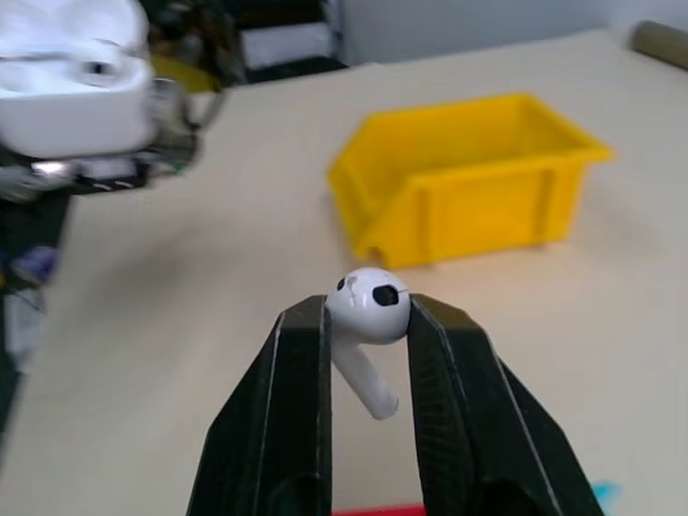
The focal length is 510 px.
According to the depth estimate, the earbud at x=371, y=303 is 0.094 m from the camera.
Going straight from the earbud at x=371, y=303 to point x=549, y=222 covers 0.305 m.
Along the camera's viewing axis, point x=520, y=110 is 0.422 m out.
